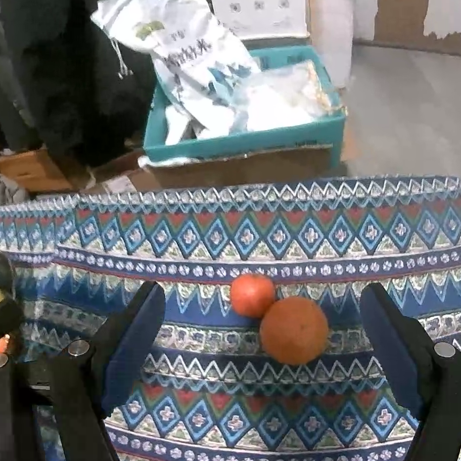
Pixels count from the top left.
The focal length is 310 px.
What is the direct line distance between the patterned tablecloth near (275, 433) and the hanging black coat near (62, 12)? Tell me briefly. ~72 cm
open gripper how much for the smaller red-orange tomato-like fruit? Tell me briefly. It's about 5 cm across.
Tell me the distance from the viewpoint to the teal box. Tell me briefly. Close to 48 cm.
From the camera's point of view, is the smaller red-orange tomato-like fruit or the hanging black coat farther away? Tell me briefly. The hanging black coat, I'd say.
